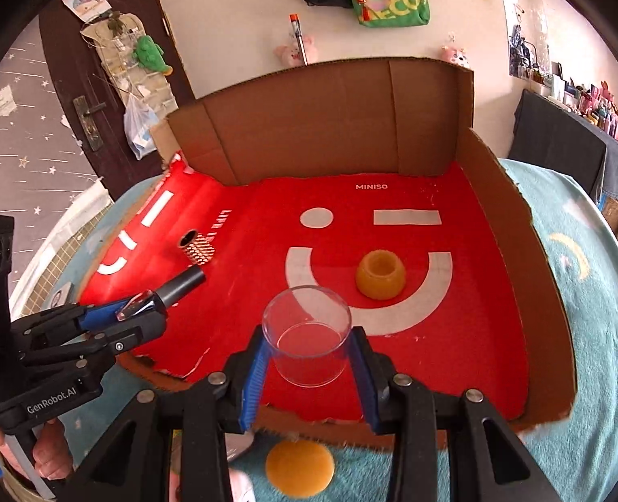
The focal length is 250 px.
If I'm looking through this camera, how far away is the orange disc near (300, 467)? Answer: 9.2 centimeters
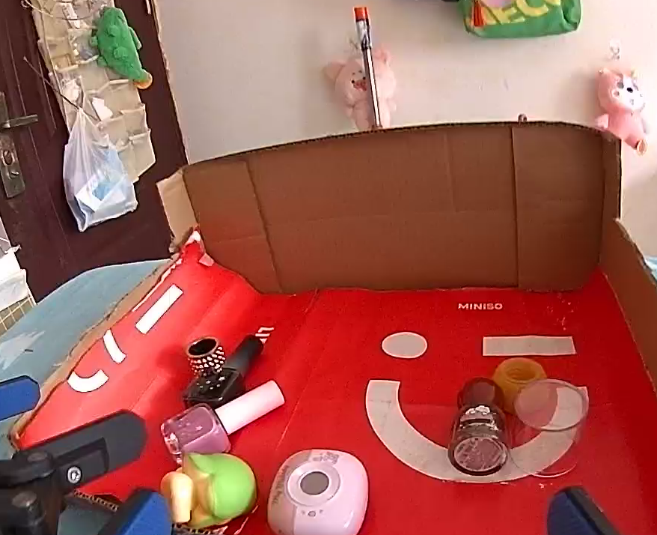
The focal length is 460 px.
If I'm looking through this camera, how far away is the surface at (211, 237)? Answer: 42.4 centimeters
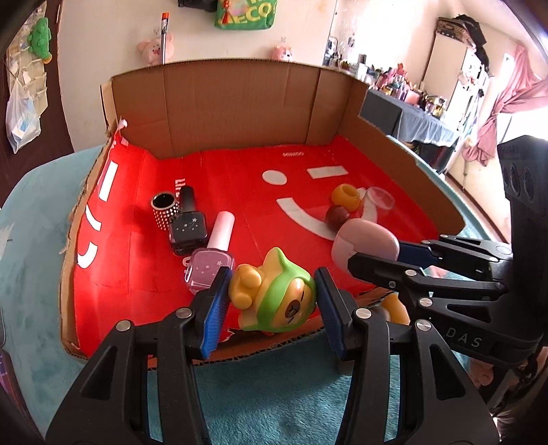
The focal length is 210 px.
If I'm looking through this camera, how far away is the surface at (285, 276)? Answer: 9.7 centimeters
